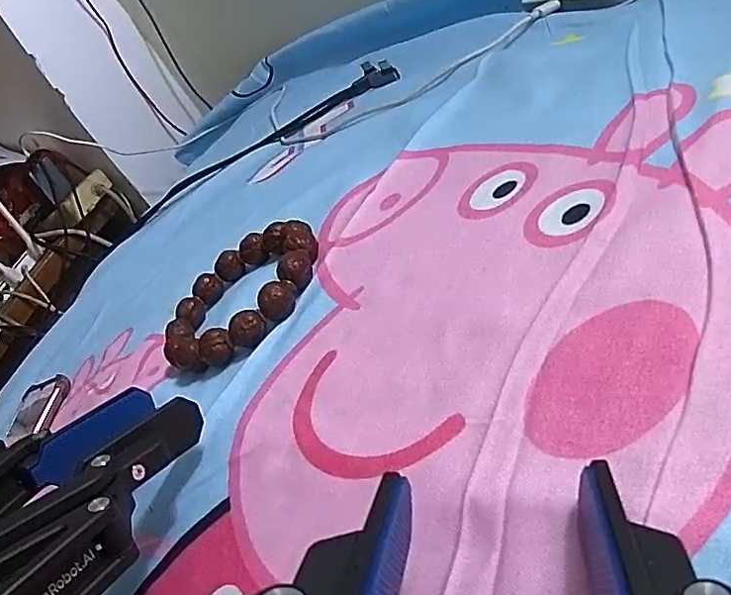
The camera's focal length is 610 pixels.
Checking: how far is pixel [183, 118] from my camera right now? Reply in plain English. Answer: About 783 millimeters.
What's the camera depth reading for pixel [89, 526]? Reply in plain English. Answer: About 134 millimeters from the camera.
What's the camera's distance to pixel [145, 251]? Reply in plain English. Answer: About 488 millimeters from the camera.
